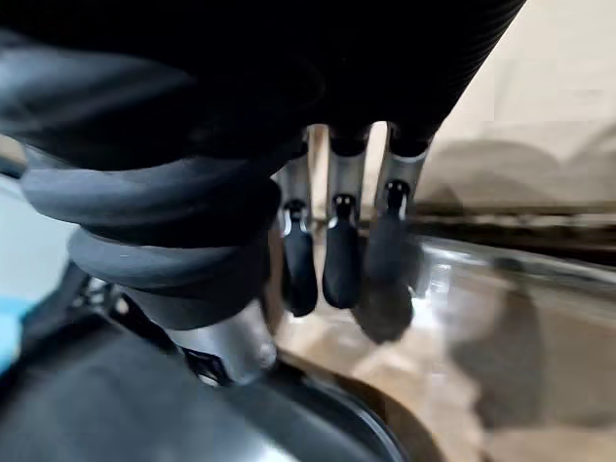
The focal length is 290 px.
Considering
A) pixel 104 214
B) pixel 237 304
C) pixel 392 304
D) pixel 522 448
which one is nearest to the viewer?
pixel 104 214

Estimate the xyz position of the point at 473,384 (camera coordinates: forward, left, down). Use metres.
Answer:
(0.124, -0.070, 0.065)

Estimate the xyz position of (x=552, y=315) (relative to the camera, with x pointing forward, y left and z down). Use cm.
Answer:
(11.1, -9.1, 3.1)

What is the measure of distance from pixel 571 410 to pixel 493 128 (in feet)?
0.38

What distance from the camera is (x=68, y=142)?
0.04 meters

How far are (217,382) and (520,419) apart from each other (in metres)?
0.12

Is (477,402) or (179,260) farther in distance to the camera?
(477,402)

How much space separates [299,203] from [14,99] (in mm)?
96

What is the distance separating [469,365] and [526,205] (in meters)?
0.07

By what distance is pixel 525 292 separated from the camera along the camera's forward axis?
0.391 feet

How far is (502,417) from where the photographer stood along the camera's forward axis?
11.6 cm

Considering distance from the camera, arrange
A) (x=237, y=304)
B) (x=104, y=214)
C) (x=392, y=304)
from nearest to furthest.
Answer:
1. (x=104, y=214)
2. (x=237, y=304)
3. (x=392, y=304)

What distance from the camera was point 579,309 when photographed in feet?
0.34

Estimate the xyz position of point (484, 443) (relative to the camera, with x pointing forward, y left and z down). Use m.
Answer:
(0.116, -0.071, 0.085)

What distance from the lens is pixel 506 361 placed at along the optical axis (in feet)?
0.39

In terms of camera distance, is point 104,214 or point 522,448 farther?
point 522,448

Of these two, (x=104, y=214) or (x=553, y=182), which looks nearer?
(x=104, y=214)

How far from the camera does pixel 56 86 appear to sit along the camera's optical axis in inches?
1.57

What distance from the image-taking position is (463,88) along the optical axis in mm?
74

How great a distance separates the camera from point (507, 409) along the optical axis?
0.12m

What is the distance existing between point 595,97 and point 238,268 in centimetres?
15.0

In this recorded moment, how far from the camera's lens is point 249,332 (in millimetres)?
85
